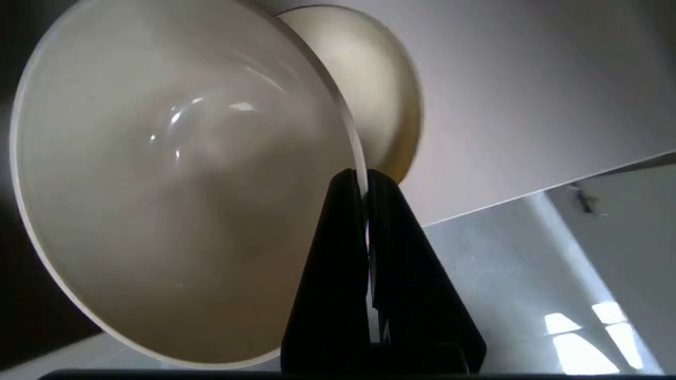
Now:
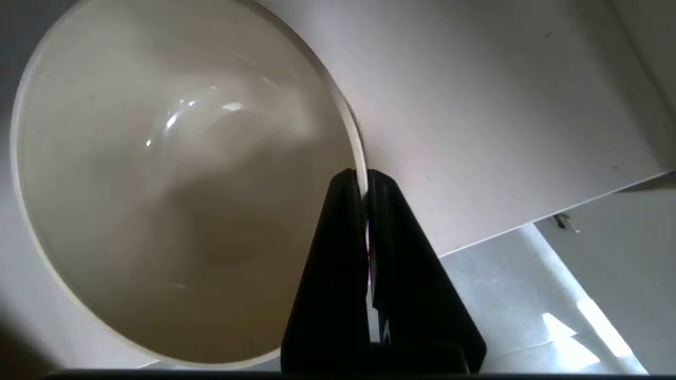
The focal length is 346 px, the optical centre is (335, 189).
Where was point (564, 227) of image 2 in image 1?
[590, 211]
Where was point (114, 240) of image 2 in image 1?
[189, 164]
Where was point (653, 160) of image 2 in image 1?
out of view
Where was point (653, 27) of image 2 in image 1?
out of view
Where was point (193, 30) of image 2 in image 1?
out of view
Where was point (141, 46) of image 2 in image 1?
out of view
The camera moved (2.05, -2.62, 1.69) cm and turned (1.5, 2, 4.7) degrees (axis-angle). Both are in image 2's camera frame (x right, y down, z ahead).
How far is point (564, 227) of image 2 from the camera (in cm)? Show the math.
Same point in image 1: (590, 211)
Lens distortion: small
With the camera's turn undone = (590, 211) rotated by (-1.5, -2, -4.7) degrees = (573, 199)
Shift in y = 199 − 227 = -28 px
Pixels from centre = 199 − 189 = 10 px
Depth = (focal length × move down − pixels from centre × move ahead) ÷ shift = (346 × (-2.62) − 10 × 1.69) ÷ (-28) = (-906.52 − 16.9) ÷ (-28) = -923.42 ÷ (-28) = 33.0 cm
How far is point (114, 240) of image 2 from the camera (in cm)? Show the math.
Same point in image 1: (189, 164)
Lens distortion: small
With the camera's turn undone = (189, 164) rotated by (-1.5, -2, -4.7) degrees = (174, 185)
Shift in x = 174 − 114 = 60 px
Pixels from centre = 174 − 335 = -161 px
Depth = (focal length × move right − pixels from centre × move ahead) ÷ shift = (346 × 2.05 − (-161) × 1.69) ÷ 60 = (709.3 − (-272.09)) ÷ 60 = 981.39 ÷ 60 = 16.4 cm
